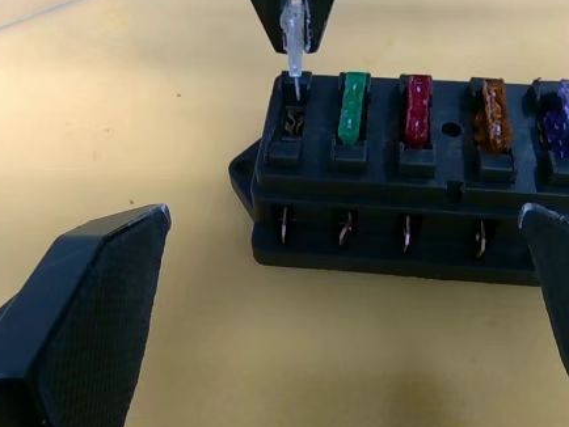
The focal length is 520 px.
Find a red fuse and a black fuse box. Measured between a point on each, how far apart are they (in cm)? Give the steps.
Red fuse: at (417, 122), depth: about 11.9 cm
Black fuse box: at (376, 204), depth: about 11.9 cm
Difference across the image: about 2.1 cm
Depth difference = 11.9 - 11.9 = 0.0 cm
Total distance = sqrt(difference across the image^2 + depth difference^2) = sqrt(2.1^2 + 0.0^2) = 2.1 cm
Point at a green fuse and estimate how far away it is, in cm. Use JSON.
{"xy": [355, 80], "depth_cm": 12.9}
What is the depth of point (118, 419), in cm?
7.5
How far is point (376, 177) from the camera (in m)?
0.116
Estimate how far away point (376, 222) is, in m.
0.125
